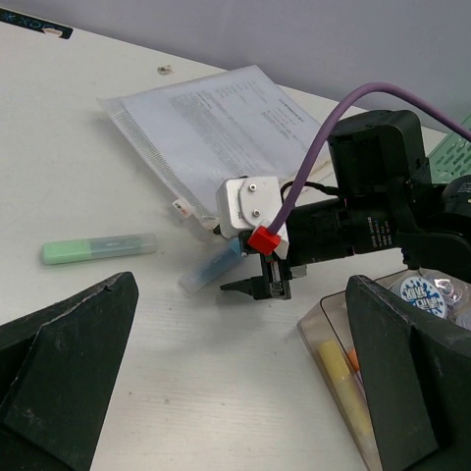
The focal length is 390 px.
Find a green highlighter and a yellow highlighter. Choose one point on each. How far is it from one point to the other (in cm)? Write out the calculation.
Green highlighter: at (105, 247), depth ≈ 41.2 cm
Yellow highlighter: at (349, 396), depth ≈ 39.9 cm
Offset in the image plane ≈ 30.2 cm
Depth offset = 41.2 - 39.9 = 1.3 cm
Distance = √(offset in the image plane² + depth offset²) = √(30.2² + 1.3²) = 30.2 cm
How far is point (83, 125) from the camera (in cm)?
51.4
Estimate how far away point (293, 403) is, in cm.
39.6
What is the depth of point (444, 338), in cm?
8.4
